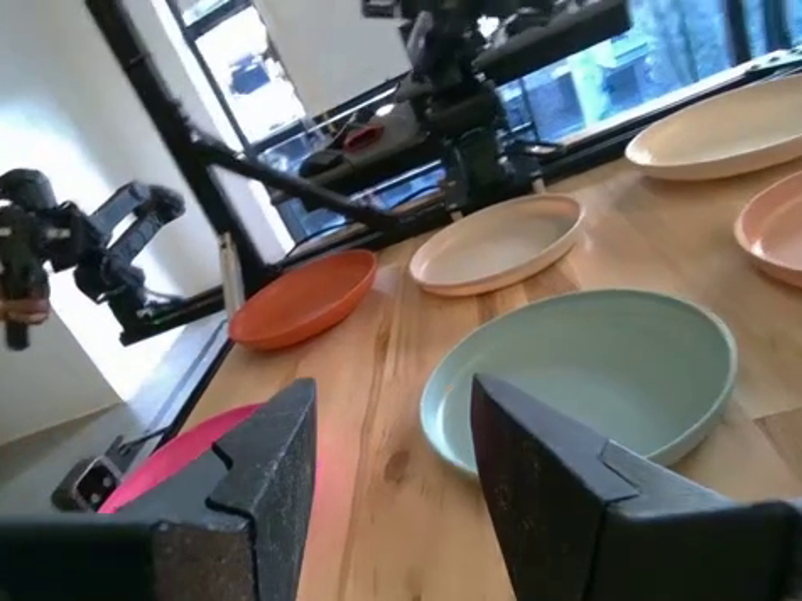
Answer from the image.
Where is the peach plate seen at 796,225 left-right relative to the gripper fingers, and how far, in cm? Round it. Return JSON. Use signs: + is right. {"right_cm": 32}
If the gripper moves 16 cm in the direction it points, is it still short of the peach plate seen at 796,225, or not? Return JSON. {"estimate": true}
